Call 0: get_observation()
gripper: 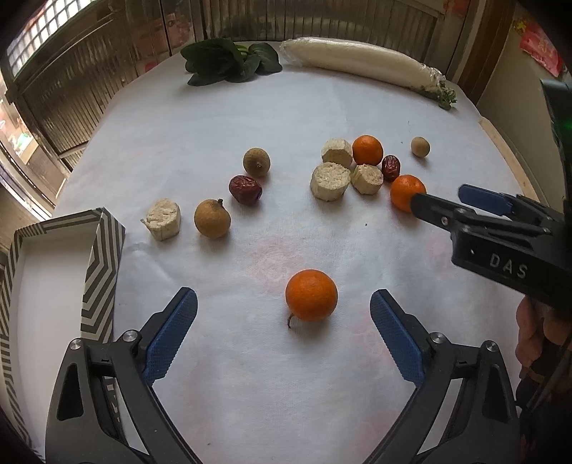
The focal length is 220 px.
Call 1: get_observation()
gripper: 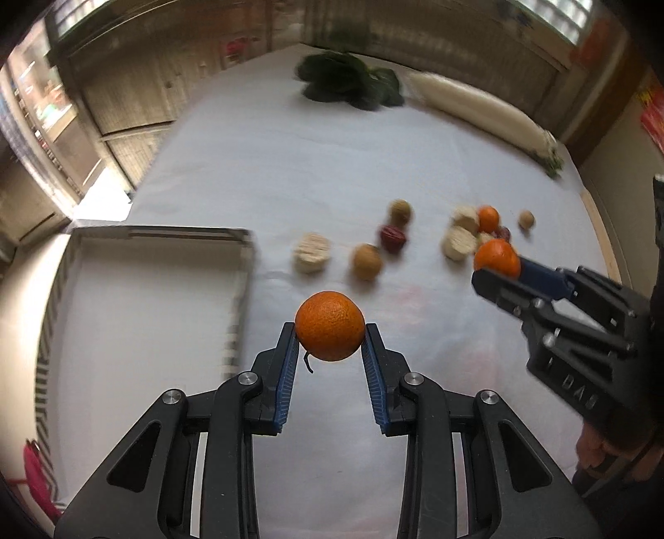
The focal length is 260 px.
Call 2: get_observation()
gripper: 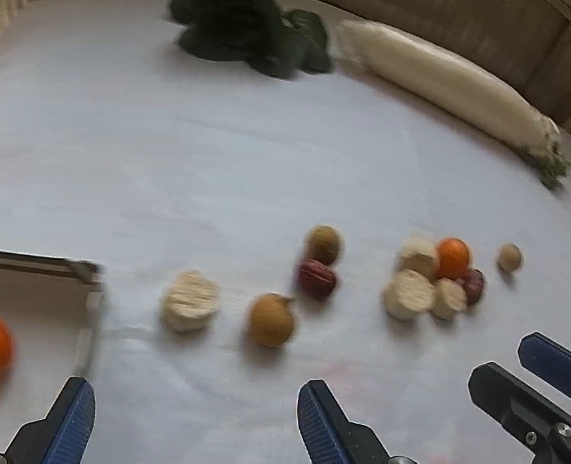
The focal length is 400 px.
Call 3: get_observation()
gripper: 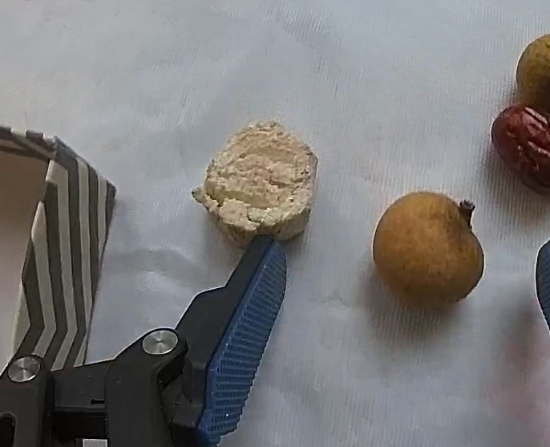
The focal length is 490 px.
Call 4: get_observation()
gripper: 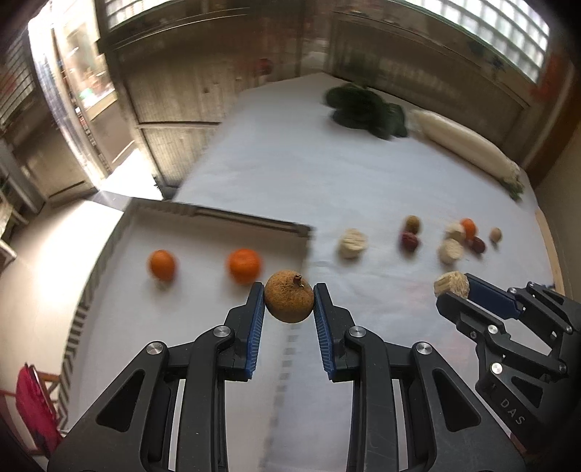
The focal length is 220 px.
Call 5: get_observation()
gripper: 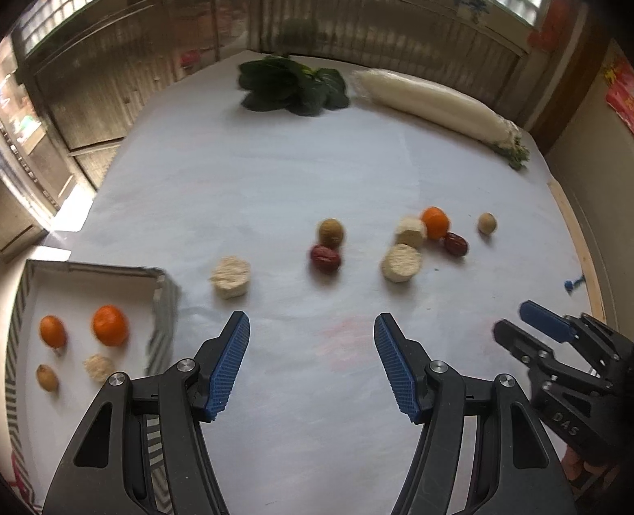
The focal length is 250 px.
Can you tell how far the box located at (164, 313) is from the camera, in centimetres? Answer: 15.0
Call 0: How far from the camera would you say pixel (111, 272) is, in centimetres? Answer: 13.4
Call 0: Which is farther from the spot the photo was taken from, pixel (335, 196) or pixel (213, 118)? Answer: pixel (213, 118)
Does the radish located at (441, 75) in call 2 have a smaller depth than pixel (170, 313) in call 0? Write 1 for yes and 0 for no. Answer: 0
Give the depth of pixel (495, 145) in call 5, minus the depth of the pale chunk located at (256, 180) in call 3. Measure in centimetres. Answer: 20.4
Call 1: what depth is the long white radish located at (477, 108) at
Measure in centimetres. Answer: 30.2
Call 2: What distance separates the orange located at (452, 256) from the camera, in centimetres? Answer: 26.8
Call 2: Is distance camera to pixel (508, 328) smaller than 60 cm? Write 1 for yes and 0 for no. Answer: 1
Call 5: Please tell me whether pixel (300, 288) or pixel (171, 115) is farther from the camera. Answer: pixel (171, 115)
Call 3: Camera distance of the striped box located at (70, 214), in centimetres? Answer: 11.8
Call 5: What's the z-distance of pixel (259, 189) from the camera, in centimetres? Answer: 23.6
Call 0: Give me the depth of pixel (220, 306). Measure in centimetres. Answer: 13.8
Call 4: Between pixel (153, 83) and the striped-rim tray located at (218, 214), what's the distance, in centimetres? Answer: 80.3
